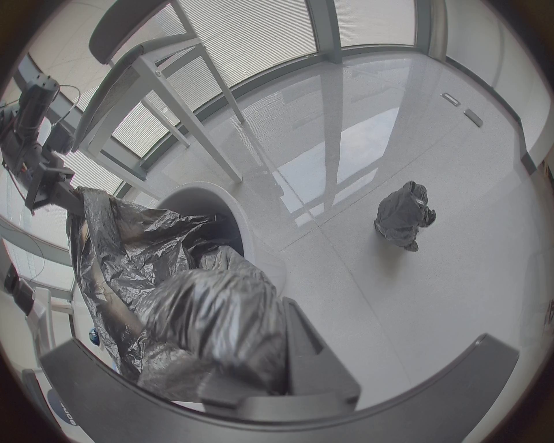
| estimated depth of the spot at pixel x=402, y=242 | 21.4 centimeters |
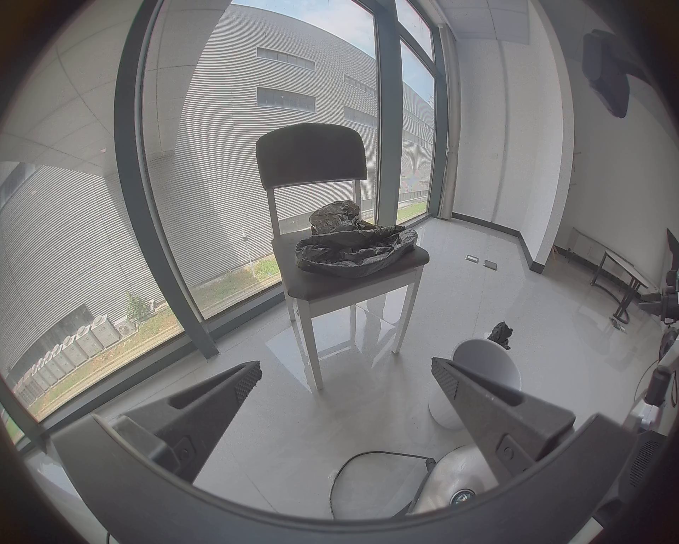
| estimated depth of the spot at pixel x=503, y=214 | 204.3 centimeters |
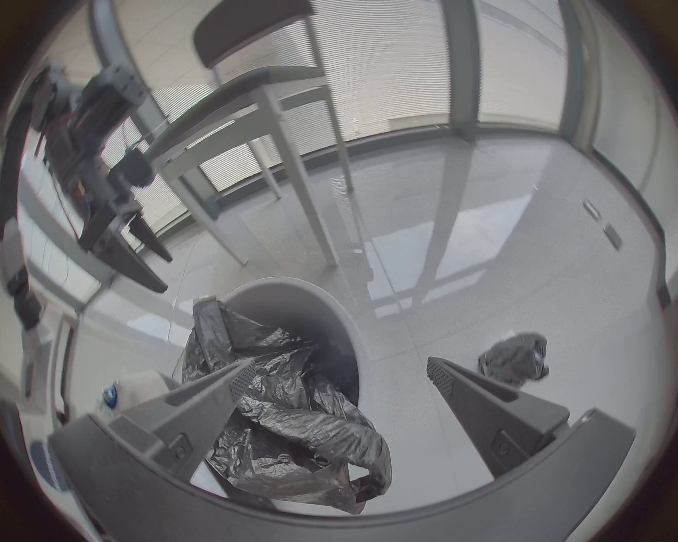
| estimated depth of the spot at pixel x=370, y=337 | 38.1 centimeters |
